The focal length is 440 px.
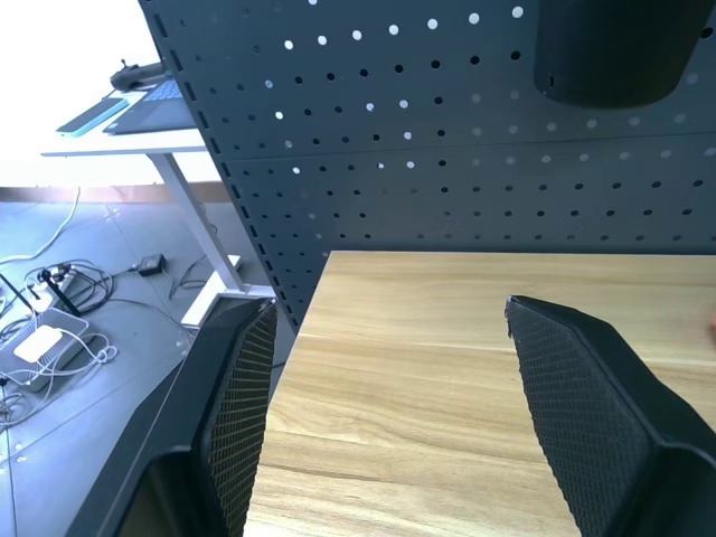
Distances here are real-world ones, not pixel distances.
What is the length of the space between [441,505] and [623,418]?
212 millimetres

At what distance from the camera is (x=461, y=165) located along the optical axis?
0.328m

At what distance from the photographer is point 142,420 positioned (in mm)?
64

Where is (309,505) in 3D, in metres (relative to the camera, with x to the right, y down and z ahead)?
(-0.028, 0.140, 0.260)

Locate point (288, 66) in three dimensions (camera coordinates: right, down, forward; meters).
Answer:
(-0.048, -0.141, 0.305)

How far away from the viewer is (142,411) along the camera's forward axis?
0.065 metres

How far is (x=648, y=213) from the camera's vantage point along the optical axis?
0.317 metres

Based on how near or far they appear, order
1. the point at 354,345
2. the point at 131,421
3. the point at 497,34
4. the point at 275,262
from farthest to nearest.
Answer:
the point at 275,262
the point at 354,345
the point at 497,34
the point at 131,421

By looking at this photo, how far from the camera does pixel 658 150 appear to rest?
0.284 m

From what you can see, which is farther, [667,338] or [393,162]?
[393,162]

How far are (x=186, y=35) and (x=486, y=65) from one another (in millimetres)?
206

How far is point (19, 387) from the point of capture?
137.9 centimetres

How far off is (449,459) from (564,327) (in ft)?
0.690

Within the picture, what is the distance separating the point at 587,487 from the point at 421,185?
0.983 feet

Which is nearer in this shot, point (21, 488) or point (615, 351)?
point (615, 351)

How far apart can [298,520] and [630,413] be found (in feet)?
0.794

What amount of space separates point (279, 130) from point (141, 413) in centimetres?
31.3

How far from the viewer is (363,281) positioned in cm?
39.0

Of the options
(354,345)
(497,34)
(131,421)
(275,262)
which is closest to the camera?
(131,421)

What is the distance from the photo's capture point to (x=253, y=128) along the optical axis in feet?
1.153

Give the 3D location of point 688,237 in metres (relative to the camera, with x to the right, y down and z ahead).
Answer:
(0.245, -0.024, 0.322)

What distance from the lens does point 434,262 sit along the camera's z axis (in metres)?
0.387

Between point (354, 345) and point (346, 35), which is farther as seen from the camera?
point (354, 345)
